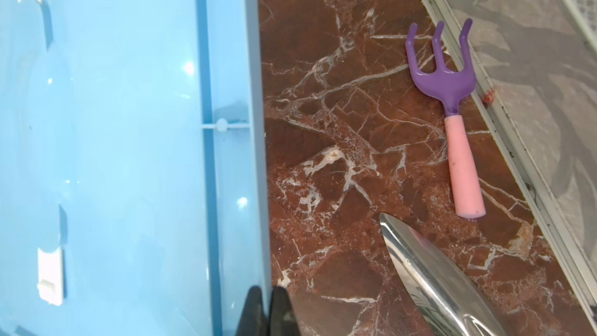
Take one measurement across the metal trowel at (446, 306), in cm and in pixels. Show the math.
Physical size ≈ 5.9 cm
Edges: (427, 321), (475, 286)
Size in the image = √((475 − 427)² + (321 − 286)²) = 59 px
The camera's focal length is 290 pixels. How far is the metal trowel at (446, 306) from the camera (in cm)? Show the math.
Depth = focal length × physical size ÷ size in the image = 290 × 5.9 ÷ 59 = 29.0 cm
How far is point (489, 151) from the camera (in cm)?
31.9
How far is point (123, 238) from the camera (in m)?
0.12
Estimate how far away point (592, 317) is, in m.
0.28
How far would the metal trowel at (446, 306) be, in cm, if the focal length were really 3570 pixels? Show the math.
Depth = focal length × physical size ÷ size in the image = 3570 × 5.9 ÷ 59 = 357.0 cm
